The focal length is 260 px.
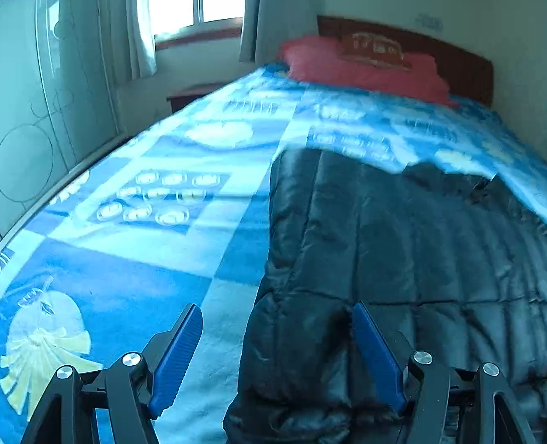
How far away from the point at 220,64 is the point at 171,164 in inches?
55.91

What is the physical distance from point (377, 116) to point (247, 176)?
0.46m

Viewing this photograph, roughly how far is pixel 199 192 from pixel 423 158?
38.2 cm

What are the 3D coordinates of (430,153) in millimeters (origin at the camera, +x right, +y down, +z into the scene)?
(304, -139, 414)

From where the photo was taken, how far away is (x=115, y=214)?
0.26 m

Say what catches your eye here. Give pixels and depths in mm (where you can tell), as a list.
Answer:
- black quilted puffer jacket [420, 263]
- wooden headboard [467, 63]
- red pillow [363, 67]: 926 mm
- blue bedspread [116, 263]: 200 mm

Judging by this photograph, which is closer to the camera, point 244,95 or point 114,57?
point 244,95

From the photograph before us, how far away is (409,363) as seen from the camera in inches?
2.51

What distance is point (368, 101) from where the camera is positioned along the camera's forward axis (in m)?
0.73

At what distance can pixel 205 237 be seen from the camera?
0.23m

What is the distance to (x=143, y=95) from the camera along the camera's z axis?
1.62 metres

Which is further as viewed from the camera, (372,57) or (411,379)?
(372,57)

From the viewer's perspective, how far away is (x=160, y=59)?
143.6cm

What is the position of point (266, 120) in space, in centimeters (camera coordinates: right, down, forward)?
(-1.6, -21.9, 51.7)

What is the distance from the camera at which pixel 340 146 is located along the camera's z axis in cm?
40.3

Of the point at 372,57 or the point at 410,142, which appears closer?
the point at 410,142

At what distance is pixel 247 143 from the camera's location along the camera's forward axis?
0.41m

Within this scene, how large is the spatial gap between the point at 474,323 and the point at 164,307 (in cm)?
21.3
